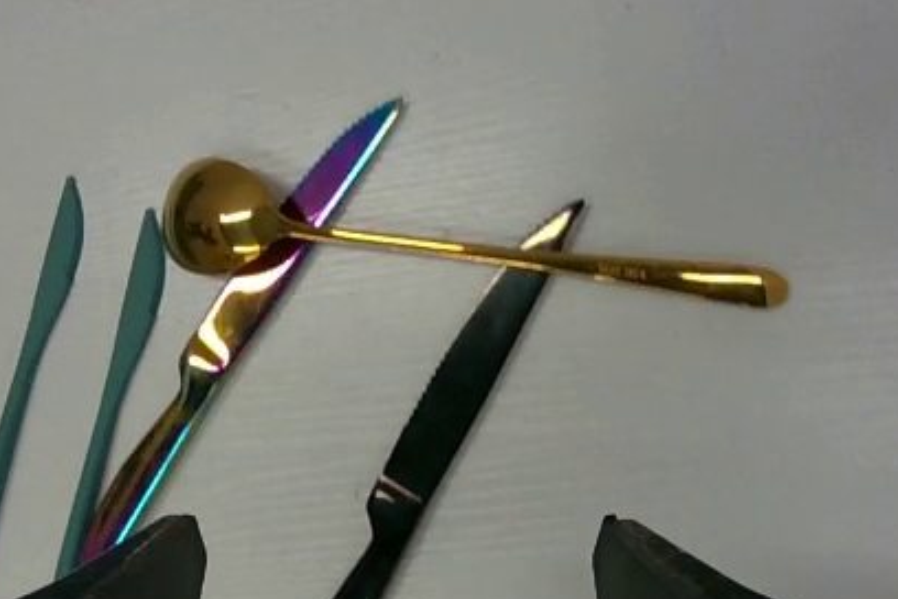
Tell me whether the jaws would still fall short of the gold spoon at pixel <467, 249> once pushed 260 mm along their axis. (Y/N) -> N.
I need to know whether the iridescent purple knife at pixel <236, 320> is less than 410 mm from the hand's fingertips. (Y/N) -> Y.
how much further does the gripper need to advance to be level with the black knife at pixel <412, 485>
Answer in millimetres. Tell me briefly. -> 85 mm from the fingertips.
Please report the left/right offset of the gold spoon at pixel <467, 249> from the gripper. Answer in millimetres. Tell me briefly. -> About 22 mm to the right.
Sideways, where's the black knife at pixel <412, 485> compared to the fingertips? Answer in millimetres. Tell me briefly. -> About 6 mm to the right.
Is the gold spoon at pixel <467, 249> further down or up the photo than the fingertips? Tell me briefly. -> The gold spoon at pixel <467, 249> is further up in the photo.
